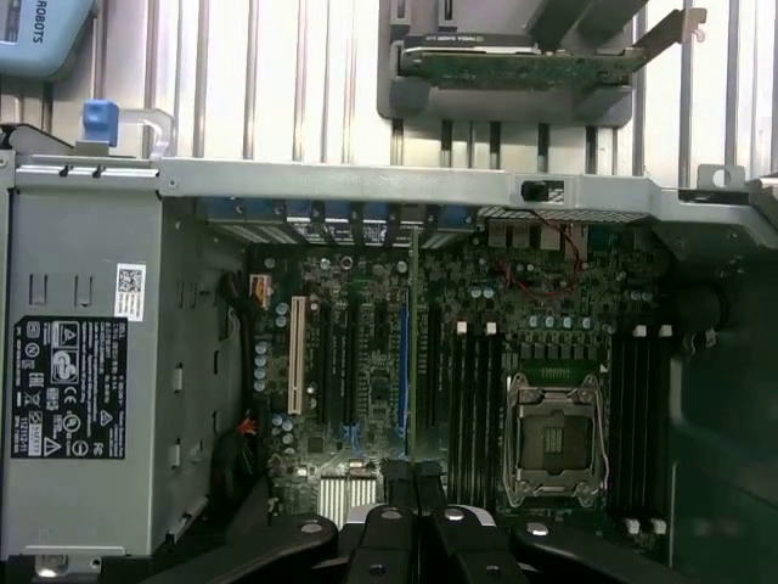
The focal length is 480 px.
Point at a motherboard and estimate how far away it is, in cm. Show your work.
Pixel: (460, 355)
Endpoints: (254, 378), (610, 364)
Size in the image = √((610 - 254)² + (378 - 364)²) = 356 px
Actual size ≈ 27.3 cm
Depth = focal length × actual size / size in the image = 480 × 27.3 / 356 = 36.8 cm
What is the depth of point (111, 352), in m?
0.21
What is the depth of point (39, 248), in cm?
21.3
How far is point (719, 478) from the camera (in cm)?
31.5
